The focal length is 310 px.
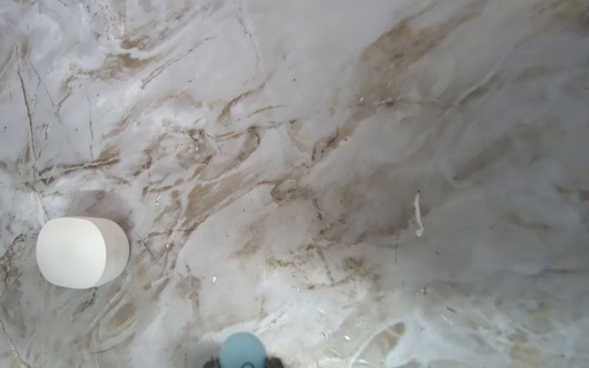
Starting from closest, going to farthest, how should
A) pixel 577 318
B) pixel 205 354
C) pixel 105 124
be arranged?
pixel 577 318, pixel 205 354, pixel 105 124

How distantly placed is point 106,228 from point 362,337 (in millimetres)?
153

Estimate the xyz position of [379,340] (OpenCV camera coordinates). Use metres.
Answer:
(0.039, 0.070, 0.153)

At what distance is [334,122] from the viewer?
165 millimetres

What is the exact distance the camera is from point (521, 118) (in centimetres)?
15.0

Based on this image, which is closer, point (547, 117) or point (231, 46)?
point (547, 117)

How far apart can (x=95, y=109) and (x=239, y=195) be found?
0.404 feet

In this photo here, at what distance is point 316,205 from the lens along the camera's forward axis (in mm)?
164

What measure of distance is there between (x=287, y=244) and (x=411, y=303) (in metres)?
0.06

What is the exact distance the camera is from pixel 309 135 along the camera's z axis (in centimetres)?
16.7

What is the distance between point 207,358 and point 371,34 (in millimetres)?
185

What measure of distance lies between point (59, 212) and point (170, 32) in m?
0.14

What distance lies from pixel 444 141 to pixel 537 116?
0.112 feet

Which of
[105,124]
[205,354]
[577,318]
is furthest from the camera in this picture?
[105,124]

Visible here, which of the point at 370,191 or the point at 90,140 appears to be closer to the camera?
the point at 370,191

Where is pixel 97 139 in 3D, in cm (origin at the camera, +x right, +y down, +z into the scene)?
(-13.7, -2.9, 19.6)

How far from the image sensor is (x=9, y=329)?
204 millimetres

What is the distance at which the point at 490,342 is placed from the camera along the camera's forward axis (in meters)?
0.14

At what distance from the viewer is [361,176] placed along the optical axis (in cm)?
16.0

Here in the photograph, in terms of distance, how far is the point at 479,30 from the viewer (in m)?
0.15

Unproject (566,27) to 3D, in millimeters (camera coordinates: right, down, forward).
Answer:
(108, -58, 149)

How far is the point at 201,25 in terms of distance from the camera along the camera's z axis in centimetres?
18.5
